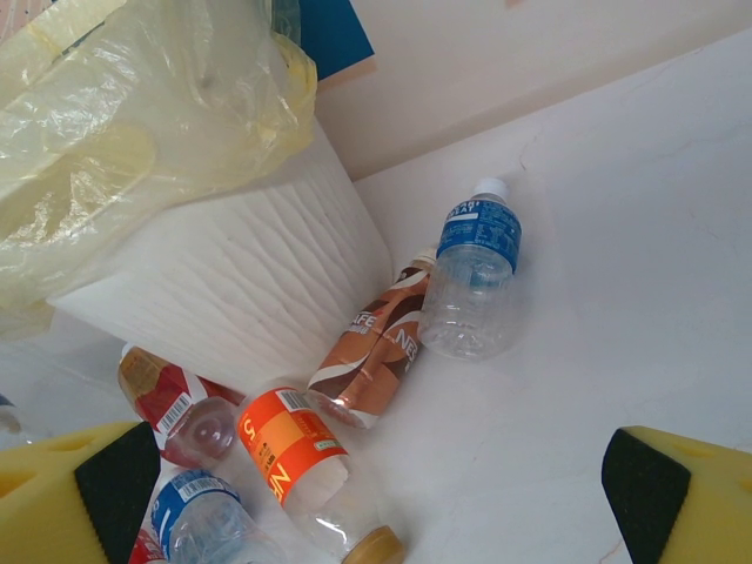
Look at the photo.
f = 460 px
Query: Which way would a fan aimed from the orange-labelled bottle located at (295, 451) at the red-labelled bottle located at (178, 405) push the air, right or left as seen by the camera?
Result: Left.
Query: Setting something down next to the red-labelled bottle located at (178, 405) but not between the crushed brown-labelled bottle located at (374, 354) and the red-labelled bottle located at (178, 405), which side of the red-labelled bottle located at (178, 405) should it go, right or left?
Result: Left.
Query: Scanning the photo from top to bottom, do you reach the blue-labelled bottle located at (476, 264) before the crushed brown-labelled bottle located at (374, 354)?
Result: Yes.
